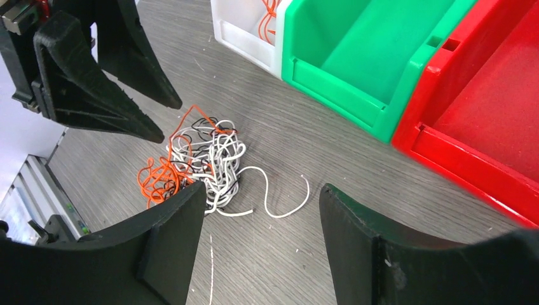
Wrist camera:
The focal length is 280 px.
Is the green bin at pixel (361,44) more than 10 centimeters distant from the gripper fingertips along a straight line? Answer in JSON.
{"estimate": true}
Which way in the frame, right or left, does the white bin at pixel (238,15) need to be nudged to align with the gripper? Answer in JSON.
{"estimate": "right"}
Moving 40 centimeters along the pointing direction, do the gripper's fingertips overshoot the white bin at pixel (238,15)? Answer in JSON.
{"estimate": true}
